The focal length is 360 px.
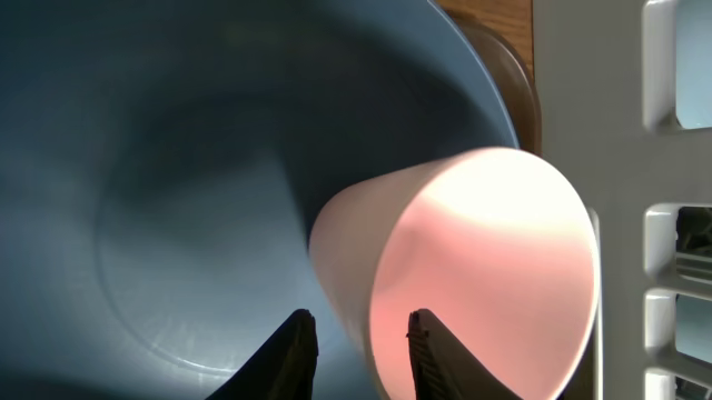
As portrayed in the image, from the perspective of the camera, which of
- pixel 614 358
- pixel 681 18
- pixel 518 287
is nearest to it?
pixel 518 287

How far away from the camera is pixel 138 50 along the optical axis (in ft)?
0.410

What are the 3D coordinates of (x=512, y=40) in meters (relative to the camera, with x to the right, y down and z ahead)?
(0.087, -0.091, 0.204)

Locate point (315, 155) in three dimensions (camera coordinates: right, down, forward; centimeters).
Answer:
(-1.9, -2.1, 16.3)

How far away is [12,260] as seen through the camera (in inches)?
4.78

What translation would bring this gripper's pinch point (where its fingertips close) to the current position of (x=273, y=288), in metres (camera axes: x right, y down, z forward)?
(-0.036, 0.004, 0.060)

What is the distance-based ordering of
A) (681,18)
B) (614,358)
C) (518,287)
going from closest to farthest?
1. (518,287)
2. (681,18)
3. (614,358)

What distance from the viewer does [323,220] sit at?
0.147 m

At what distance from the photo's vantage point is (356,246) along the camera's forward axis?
0.093 m

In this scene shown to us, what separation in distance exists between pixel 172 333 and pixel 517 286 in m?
0.130

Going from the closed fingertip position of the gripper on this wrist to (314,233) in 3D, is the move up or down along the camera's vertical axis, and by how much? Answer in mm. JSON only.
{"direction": "up", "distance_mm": 20}

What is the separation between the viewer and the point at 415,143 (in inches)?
6.81

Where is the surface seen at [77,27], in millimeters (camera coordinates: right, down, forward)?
(-89, -55, 113)

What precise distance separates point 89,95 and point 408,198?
117mm

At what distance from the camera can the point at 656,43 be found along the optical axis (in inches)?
6.49

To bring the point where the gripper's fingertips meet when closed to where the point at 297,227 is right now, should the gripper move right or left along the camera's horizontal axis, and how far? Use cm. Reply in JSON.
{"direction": "left", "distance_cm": 2.6}

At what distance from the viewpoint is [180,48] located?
0.435 ft

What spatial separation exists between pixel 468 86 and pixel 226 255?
11.9 cm

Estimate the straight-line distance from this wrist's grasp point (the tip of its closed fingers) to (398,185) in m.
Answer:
0.040

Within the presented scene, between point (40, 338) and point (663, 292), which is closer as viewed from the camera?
point (40, 338)

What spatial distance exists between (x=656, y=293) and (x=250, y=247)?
0.193 m

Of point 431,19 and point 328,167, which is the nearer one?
point 431,19

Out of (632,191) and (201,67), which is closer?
(201,67)

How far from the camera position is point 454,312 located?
0.137 meters

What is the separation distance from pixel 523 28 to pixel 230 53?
0.165 metres

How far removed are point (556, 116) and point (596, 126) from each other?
2.3 centimetres

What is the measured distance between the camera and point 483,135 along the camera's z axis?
6.01 inches
